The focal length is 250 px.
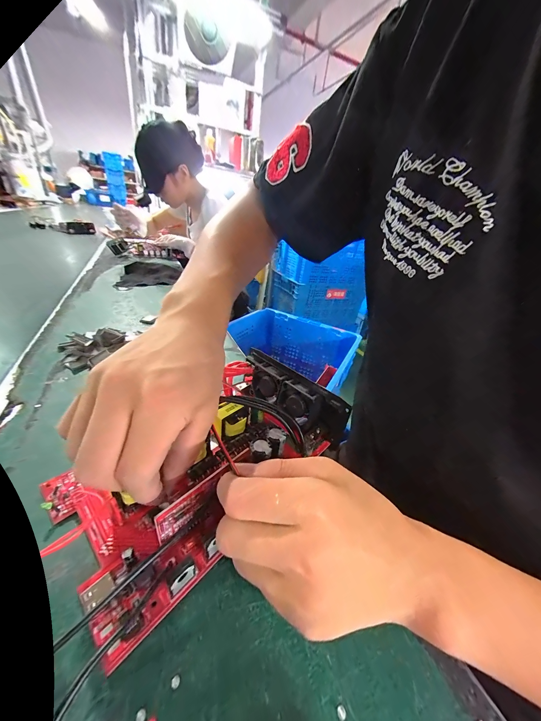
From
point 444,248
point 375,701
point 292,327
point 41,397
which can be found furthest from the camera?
point 292,327

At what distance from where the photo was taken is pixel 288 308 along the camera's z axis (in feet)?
5.42

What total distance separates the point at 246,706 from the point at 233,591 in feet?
0.14

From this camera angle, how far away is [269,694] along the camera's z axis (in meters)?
0.12

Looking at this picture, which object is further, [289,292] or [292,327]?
[289,292]

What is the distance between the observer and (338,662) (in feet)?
0.43

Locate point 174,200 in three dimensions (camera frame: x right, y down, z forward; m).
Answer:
(-0.383, -0.637, 1.006)

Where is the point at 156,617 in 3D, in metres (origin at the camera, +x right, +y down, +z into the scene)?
(-0.060, 0.135, 0.133)

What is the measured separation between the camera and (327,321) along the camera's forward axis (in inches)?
68.25

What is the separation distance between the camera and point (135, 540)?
162 millimetres

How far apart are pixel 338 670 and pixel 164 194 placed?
1238 millimetres

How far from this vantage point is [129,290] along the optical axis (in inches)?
25.12

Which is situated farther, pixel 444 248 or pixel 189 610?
pixel 444 248

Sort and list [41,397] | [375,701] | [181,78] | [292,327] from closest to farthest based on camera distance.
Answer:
1. [375,701]
2. [41,397]
3. [292,327]
4. [181,78]

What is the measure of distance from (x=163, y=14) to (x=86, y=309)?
122.8 centimetres

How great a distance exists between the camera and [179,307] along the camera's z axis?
195mm

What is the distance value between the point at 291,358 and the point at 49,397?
2.631ft

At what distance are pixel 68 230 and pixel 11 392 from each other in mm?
1758

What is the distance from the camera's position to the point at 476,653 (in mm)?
127

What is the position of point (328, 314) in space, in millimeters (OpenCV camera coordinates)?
(396, -311, 1713)

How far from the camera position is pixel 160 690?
115mm

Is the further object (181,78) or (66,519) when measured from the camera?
(181,78)

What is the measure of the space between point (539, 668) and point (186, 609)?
0.597ft
